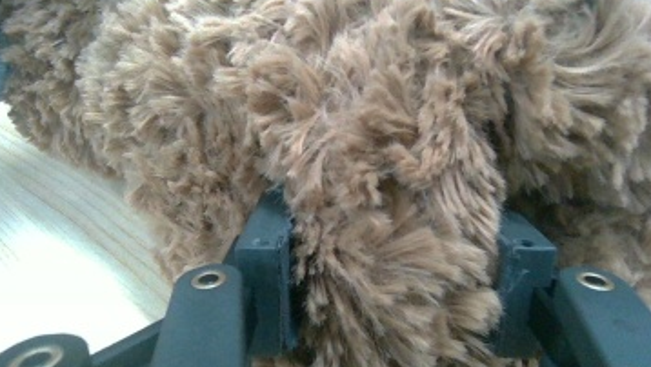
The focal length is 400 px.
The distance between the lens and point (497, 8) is 3 in.
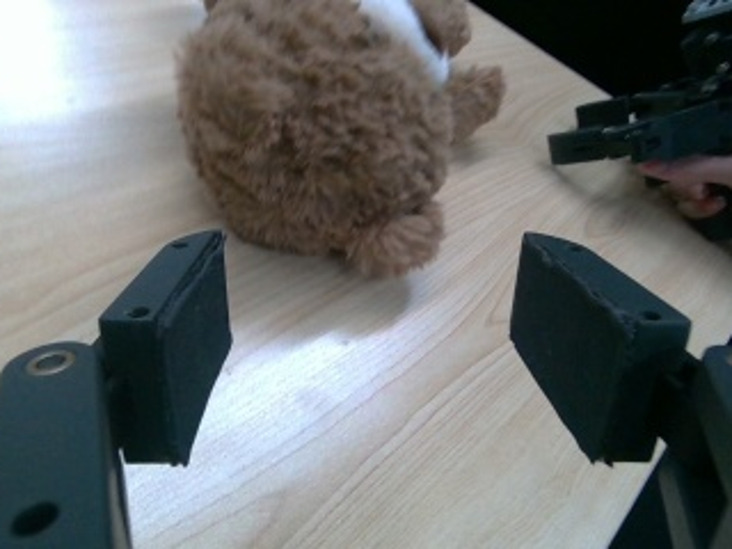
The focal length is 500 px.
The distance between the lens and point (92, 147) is 11 in.
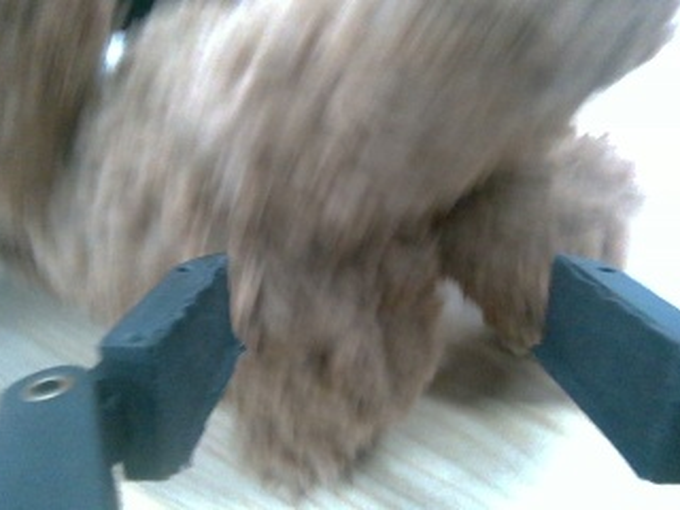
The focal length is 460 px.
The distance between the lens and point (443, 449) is 6 in.
